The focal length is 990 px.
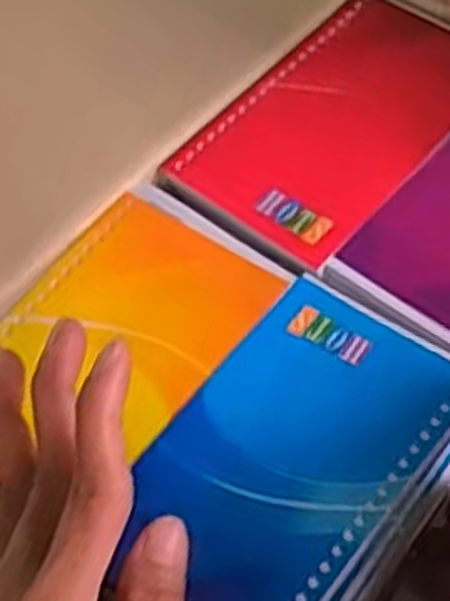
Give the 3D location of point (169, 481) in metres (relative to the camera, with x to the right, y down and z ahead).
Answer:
(-0.019, 0.061, 0.332)

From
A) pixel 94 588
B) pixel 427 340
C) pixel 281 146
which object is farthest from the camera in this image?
pixel 281 146

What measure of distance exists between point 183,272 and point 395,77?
128 millimetres

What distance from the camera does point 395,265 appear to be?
373 mm

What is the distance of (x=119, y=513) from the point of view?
0.279 metres

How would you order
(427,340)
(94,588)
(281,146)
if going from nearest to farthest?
1. (94,588)
2. (427,340)
3. (281,146)

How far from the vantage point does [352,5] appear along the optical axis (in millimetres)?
459

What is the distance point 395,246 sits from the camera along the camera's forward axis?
1.242ft

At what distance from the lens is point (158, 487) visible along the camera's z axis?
33.1 centimetres

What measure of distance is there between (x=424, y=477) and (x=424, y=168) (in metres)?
0.134

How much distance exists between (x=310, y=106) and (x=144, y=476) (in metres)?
0.179

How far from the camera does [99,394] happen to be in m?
0.281

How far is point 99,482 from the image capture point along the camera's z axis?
0.276 m

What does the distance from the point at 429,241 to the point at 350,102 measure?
0.079 meters

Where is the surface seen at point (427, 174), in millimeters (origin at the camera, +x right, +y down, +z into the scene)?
(81, -50, 396)

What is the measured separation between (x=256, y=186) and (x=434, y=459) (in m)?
0.137

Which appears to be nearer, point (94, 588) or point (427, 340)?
point (94, 588)

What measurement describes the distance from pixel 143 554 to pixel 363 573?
0.241ft

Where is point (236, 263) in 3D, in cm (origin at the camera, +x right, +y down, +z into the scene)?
(0.5, -1.4, 39.2)

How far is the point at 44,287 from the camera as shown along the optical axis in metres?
0.387

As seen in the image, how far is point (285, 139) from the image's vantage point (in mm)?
416

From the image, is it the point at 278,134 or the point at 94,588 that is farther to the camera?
the point at 278,134

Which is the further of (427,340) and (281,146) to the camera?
(281,146)
